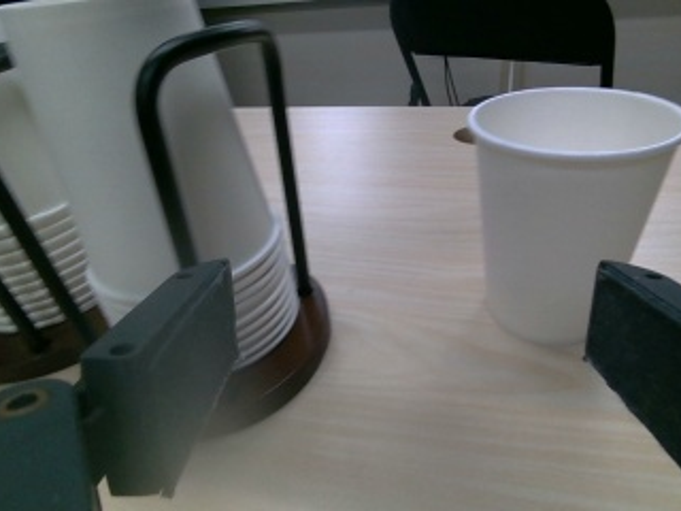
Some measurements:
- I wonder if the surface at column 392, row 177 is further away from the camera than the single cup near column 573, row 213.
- Yes.
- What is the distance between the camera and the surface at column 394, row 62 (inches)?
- 58.8in.
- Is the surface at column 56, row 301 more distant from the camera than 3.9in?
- Yes.
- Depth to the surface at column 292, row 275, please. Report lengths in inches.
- 8.4in.
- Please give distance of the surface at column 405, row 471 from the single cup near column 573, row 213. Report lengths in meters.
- 0.103m.
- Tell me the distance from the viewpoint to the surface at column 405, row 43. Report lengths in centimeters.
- 99.5cm.
